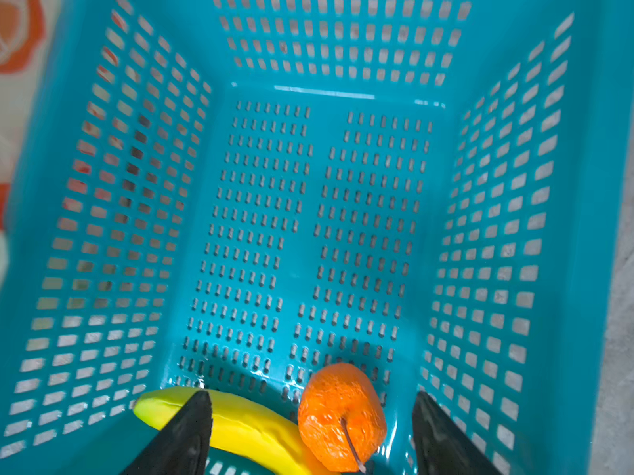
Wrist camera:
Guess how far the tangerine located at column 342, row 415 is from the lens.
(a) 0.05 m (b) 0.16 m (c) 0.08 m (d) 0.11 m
(b)

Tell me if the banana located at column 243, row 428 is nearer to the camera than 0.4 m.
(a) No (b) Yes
(b)

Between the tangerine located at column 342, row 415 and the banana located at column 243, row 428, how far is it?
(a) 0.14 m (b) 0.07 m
(b)

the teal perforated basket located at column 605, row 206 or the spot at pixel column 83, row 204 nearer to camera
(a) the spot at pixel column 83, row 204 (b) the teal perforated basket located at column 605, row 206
(b)

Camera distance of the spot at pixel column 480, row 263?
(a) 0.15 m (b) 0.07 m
(a)

